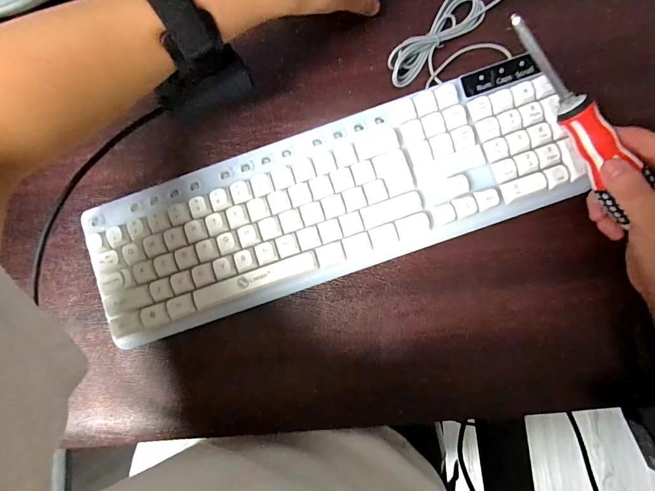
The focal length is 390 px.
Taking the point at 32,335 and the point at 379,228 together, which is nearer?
the point at 32,335

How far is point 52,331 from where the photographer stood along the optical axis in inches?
8.93

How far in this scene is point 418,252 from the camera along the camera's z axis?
1.112ft

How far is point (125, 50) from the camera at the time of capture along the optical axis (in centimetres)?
23.0

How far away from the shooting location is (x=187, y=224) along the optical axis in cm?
33.1

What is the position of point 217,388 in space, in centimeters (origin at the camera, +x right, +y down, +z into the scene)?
(-9.5, 12.4, 33.9)

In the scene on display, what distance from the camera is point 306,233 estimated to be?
1.081 ft

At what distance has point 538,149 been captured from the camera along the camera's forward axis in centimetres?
32.4

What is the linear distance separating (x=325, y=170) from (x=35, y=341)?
0.23m

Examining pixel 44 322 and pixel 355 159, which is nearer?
pixel 44 322

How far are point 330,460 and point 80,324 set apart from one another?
0.807ft

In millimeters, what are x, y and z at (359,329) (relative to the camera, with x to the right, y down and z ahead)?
(28, 72, 336)

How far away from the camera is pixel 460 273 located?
1.100ft

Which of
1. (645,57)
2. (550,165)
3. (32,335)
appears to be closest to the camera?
(32,335)

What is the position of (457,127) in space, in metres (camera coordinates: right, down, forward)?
(0.110, -0.100, 0.332)

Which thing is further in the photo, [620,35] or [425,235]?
[620,35]

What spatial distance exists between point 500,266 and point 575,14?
24.9cm

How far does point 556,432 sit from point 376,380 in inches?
11.27

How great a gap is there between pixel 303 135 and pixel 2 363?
0.26 metres

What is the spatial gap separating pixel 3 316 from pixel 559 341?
0.37 meters

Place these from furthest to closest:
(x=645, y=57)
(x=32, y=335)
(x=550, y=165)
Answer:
(x=645, y=57)
(x=550, y=165)
(x=32, y=335)

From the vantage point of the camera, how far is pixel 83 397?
342 millimetres

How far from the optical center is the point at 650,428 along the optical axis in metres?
0.28
